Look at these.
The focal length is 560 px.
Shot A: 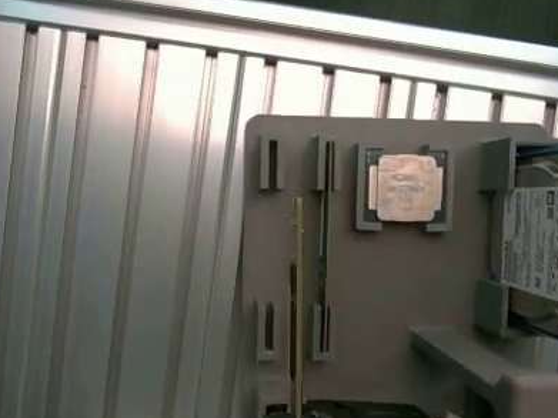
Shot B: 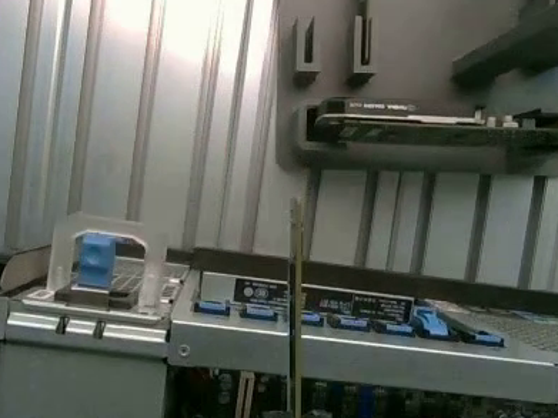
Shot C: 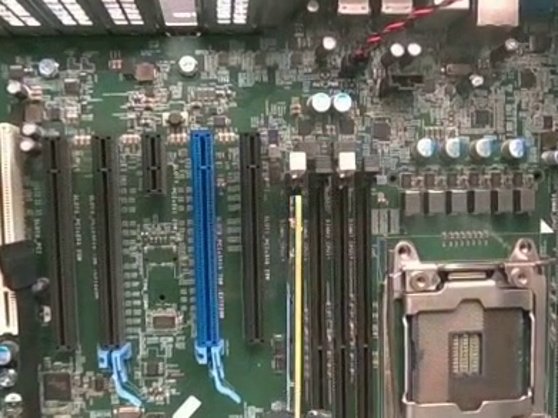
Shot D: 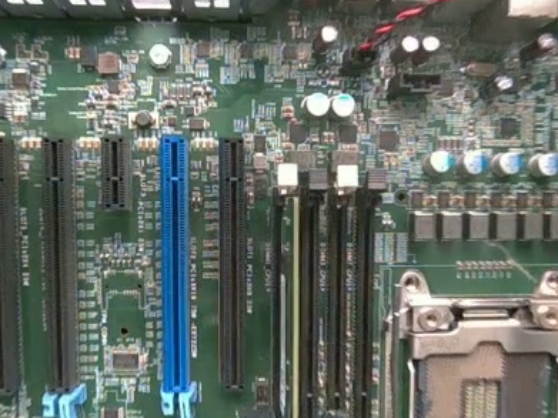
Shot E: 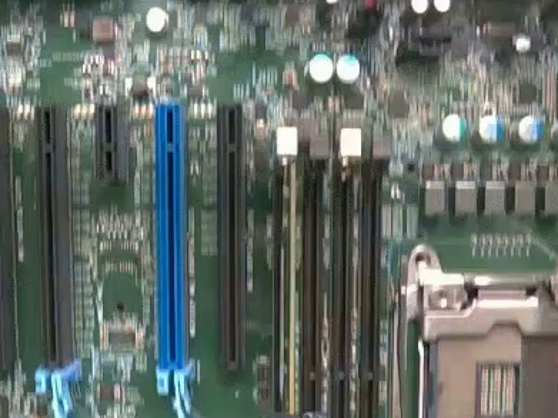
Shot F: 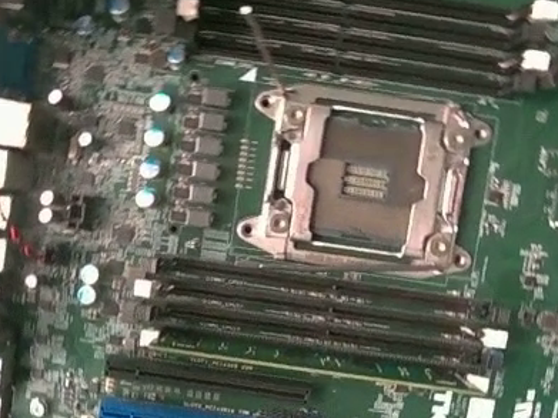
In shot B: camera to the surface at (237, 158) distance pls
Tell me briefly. Close to 381 millimetres.
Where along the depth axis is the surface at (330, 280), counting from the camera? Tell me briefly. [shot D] 207 millimetres, roughly.
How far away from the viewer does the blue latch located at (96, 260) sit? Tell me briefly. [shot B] Estimated at 217 millimetres.
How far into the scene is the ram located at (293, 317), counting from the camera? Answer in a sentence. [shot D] That's 206 millimetres.
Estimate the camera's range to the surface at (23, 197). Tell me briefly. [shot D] Somewhere near 197 millimetres.
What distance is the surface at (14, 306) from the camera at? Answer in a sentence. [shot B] The depth is 210 millimetres.
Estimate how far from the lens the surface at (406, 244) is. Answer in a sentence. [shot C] I'd say 251 millimetres.
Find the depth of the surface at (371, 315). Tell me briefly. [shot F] 244 millimetres, roughly.
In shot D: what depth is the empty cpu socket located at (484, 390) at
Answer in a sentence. It's 214 millimetres away.
